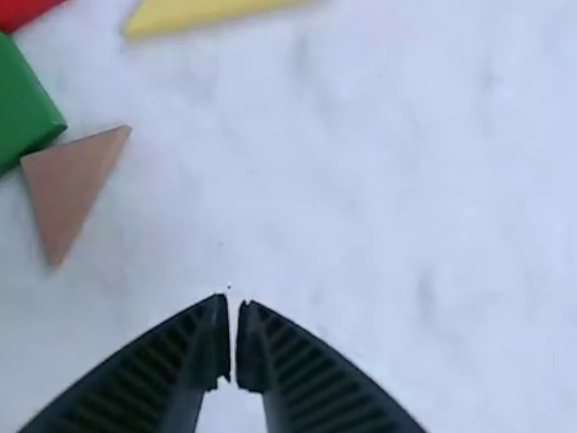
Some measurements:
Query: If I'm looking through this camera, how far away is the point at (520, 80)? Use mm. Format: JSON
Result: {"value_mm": 182}
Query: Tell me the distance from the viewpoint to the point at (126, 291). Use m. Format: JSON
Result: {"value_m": 0.184}
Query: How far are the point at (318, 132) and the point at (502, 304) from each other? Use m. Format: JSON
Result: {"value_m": 0.075}
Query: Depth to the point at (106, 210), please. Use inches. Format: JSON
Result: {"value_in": 7.2}
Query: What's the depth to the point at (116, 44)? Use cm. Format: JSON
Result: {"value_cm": 18.1}
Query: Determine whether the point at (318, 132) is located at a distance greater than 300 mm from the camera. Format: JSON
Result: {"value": false}
